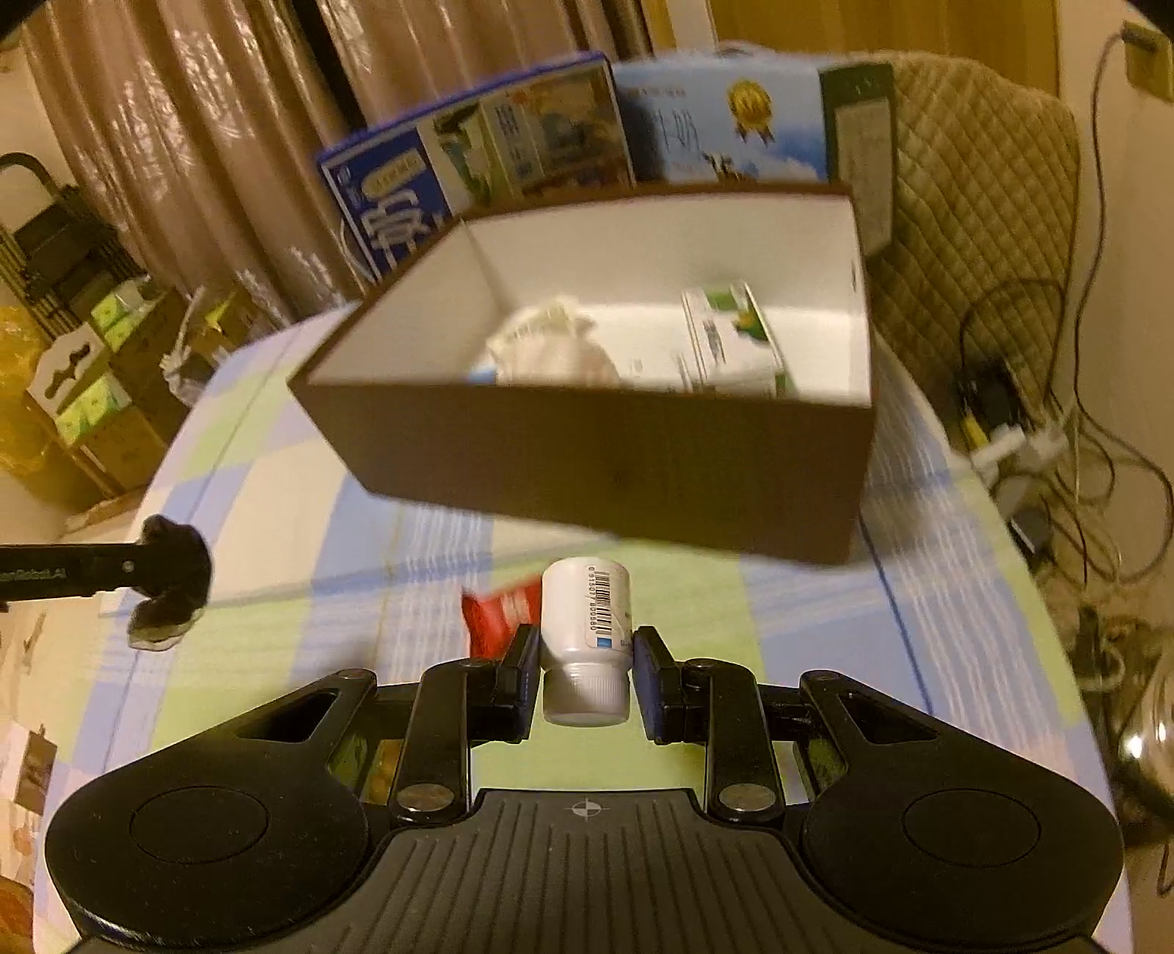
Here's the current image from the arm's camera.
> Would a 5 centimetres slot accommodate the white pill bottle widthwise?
Yes
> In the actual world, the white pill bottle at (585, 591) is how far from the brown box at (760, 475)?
12.9 centimetres
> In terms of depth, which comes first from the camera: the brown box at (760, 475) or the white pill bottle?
The white pill bottle
